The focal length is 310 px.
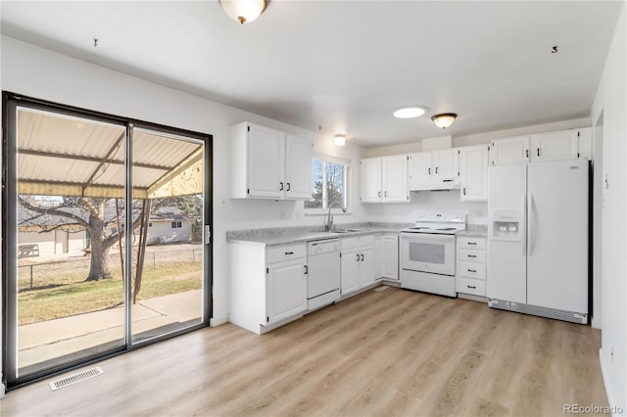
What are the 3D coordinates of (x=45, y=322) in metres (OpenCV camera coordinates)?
(-2.20, 0.94, 2.57)

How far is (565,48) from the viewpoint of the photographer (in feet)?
7.50

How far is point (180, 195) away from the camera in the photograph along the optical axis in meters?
3.29

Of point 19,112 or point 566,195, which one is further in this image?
point 566,195

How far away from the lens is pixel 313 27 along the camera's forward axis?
2043 millimetres

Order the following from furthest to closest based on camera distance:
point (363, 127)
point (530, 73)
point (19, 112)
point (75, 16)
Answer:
point (363, 127) > point (530, 73) > point (19, 112) > point (75, 16)

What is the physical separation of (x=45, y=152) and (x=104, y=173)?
417 mm

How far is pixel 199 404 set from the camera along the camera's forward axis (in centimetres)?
205

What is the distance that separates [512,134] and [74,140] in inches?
205

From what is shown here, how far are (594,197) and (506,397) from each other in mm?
2616

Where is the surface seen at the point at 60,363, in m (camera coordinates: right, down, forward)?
(-2.00, 1.22, 2.48)

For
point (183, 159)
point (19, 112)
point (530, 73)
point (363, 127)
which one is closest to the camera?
point (19, 112)

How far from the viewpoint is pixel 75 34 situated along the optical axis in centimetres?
212

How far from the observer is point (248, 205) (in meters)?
3.80

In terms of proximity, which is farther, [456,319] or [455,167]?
[455,167]

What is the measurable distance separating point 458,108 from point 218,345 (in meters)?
3.58

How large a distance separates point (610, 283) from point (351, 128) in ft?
10.7

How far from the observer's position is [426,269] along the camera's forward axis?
15.4 ft

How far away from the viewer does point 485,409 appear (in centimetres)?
200

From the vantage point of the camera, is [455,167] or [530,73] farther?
[455,167]

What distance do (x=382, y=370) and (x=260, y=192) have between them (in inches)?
83.8

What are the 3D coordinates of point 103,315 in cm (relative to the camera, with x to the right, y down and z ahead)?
(-190, 97, 284)

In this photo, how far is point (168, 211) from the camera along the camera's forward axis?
317cm
